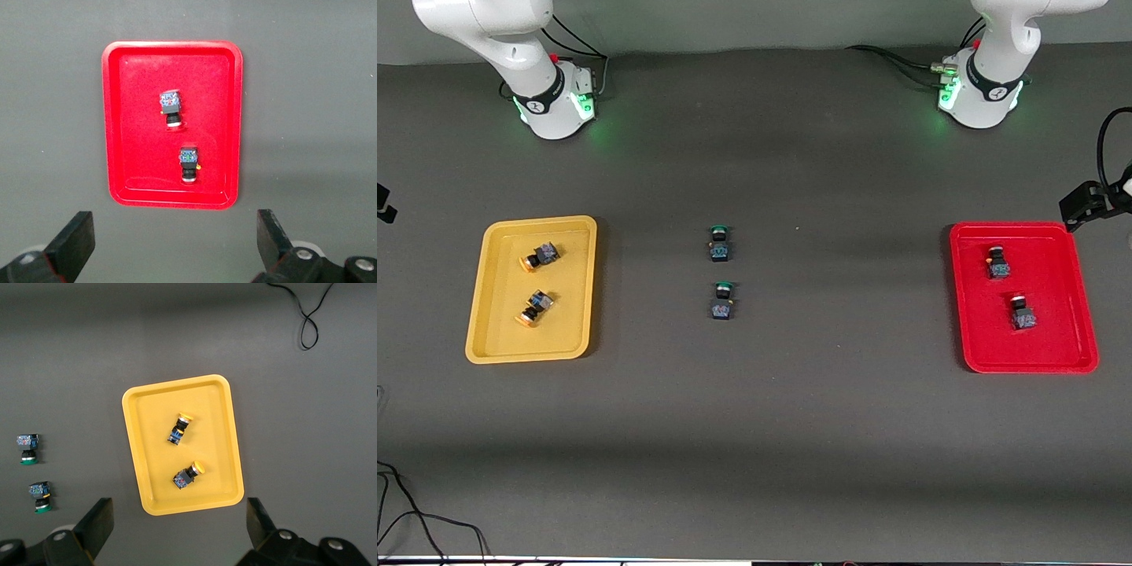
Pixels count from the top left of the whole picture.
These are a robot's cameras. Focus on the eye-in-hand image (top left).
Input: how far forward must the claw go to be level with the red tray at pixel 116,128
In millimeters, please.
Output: About 404 mm, forward only.
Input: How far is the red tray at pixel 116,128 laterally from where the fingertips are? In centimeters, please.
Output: Just about 14.7 cm left.
